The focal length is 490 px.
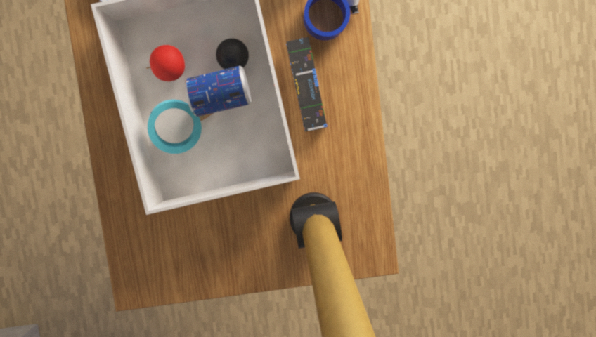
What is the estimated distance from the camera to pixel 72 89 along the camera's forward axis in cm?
181.5

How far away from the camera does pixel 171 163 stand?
1.033 meters

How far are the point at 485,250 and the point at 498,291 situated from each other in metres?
0.177

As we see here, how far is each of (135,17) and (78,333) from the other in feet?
4.628

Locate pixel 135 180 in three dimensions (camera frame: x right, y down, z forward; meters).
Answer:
(-0.346, 0.025, 1.037)

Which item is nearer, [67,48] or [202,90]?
[202,90]

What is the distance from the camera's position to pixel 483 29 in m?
1.846

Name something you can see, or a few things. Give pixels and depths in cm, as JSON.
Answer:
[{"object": "box", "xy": [306, 84], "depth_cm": 99.3}, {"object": "ball", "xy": [232, 53], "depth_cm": 95.2}]

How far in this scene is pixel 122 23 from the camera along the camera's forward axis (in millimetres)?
1005

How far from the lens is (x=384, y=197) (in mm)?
1058

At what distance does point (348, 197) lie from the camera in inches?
41.55

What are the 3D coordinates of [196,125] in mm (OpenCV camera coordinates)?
(-198, -84, 947)

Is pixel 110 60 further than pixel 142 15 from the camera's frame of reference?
No

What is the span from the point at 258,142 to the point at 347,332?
57.4 cm

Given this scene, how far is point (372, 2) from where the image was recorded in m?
1.824

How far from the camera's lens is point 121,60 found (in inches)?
38.44

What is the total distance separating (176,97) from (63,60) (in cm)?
102.7

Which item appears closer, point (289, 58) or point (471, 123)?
point (289, 58)
